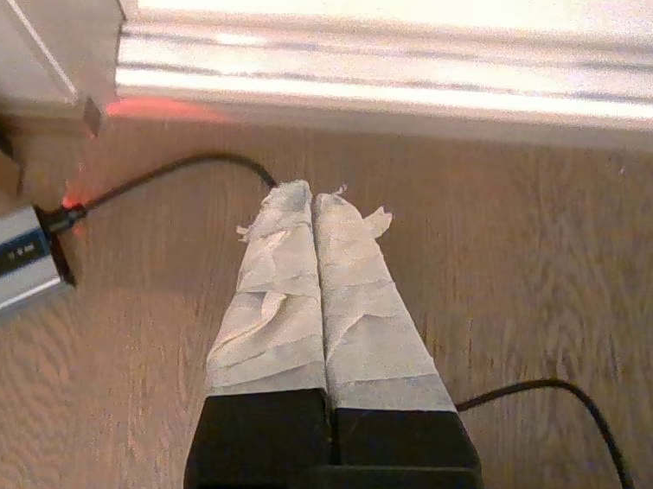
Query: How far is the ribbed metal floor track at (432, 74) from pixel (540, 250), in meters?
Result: 0.251 m
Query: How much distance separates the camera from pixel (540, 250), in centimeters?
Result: 72.4 cm
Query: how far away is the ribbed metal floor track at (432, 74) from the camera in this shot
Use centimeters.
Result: 68.4 cm
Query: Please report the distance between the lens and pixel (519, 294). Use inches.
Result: 27.9 in
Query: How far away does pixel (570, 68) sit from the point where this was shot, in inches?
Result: 27.7 in
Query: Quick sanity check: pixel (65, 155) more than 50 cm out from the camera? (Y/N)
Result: Y
